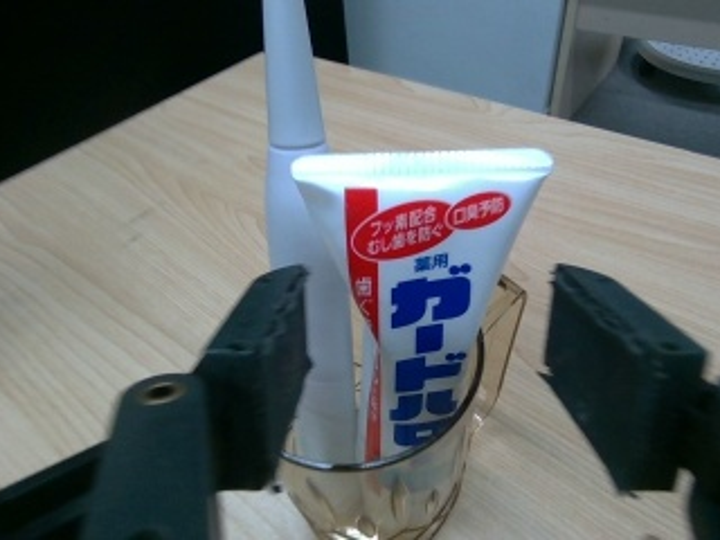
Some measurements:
Between the surface at (417, 334) and the surface at (667, 142), the greater distance from the camera belongs to the surface at (667, 142).
distance from the surface at (190, 113) to the white toothpaste tube seen at (428, 293) is roughly 17 inches
The scene depth at the white toothpaste tube seen at (428, 293) is 5 inches.
Of the surface at (190, 113) and the surface at (136, 95), the camera is farther from the surface at (136, 95).
Measured from the camera, the surface at (5, 23) is 41 inches away.
The surface at (295, 223) is at a depth of 5 inches.
The vector from the surface at (127, 264) to the surface at (667, 142) has a length of 61 inches.
The photo places the surface at (127, 264) at a depth of 13 inches.
